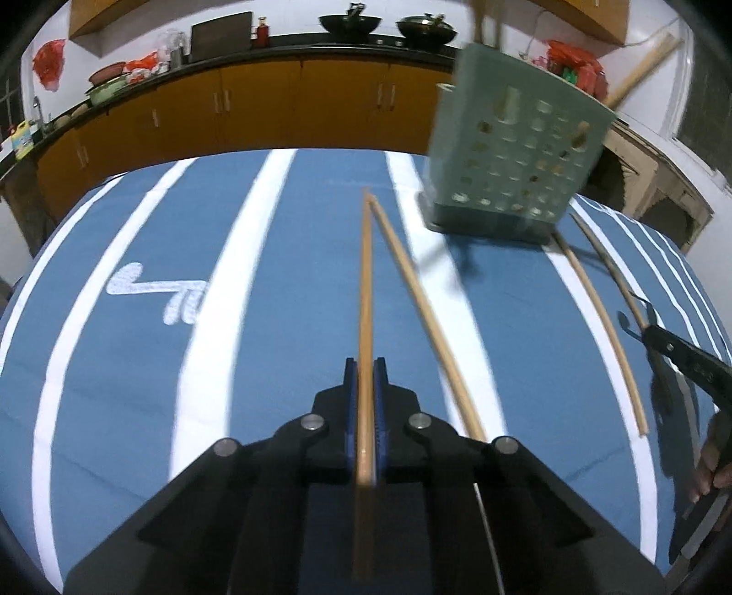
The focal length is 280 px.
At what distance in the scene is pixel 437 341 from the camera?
14.2 cm

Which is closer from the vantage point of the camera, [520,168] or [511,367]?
[511,367]

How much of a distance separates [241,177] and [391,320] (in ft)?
0.69

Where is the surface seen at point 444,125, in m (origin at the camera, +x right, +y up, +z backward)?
(0.055, 0.120, -0.163)

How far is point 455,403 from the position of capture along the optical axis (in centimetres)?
12.4

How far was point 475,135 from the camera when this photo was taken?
146 mm

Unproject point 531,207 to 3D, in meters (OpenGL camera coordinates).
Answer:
(0.135, 0.074, -0.190)

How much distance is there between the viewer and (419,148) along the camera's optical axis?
4.068ft

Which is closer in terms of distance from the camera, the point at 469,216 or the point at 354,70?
the point at 469,216

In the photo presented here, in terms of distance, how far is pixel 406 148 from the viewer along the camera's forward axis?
1241 millimetres

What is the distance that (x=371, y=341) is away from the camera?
139mm

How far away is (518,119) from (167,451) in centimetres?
26.6

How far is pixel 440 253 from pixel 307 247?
9.2cm

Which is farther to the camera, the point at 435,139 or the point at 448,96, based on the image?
the point at 435,139

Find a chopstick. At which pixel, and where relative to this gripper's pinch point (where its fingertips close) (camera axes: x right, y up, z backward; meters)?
[366, 293], offset (0.001, 0.038, -0.029)

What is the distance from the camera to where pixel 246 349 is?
13.2cm

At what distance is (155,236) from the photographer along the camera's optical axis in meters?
0.18

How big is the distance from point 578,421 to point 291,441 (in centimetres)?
15.5
